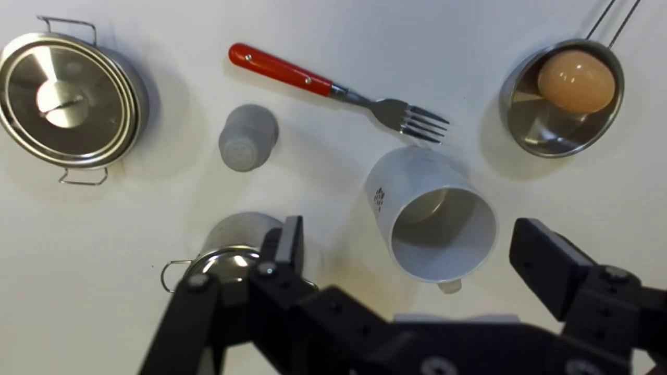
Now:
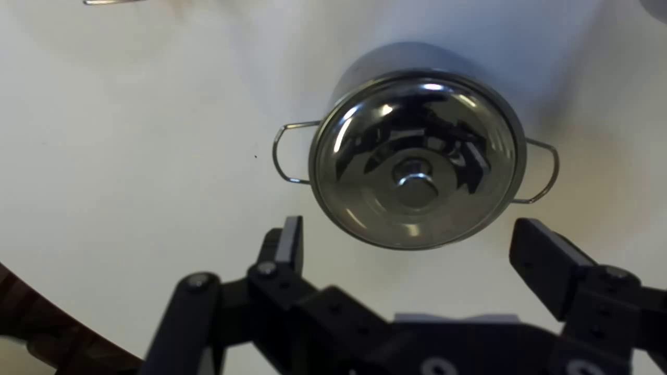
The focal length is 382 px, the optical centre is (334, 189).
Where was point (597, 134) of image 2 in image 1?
[365, 274]
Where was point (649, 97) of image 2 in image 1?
[388, 257]
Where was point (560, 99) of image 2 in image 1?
[343, 254]
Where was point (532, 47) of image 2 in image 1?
[325, 226]
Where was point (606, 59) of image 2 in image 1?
[364, 236]
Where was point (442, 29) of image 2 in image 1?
[277, 211]
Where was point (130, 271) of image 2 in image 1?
[31, 347]
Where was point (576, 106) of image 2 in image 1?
[351, 258]
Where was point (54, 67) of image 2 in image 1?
[17, 199]
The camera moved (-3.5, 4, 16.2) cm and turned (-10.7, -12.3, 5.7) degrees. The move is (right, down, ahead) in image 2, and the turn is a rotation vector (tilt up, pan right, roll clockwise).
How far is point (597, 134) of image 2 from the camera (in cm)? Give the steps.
Same point in image 1: (365, 274)
Lens distortion: small
Corrected for the turn = (365, 274) rotated by (10.7, 12.3, -5.7) degrees = (454, 196)
Shift in x = 454 − 597 = -143 px
Pixels from centre = 454 − 334 = 120 px
Depth = (focal length × move right − pixels from centre × move ahead) / shift = (382 × (-3.5) − 120 × 16.2) / (-143) = (-1337 − 1944) / (-143) = -3281 / (-143) = 22.9 cm
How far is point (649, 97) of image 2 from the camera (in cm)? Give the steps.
Same point in image 1: (388, 257)
Lens distortion: small
Corrected for the turn = (388, 257) rotated by (10.7, 12.3, -5.7) degrees = (478, 176)
Shift in x = 478 − 649 = -171 px
Pixels from centre = 478 − 334 = 144 px
Depth = (focal length × move right − pixels from centre × move ahead) / shift = (382 × (-3.5) − 144 × 16.2) / (-171) = (-1337 − 2332.8) / (-171) = -3669.8 / (-171) = 21.5 cm
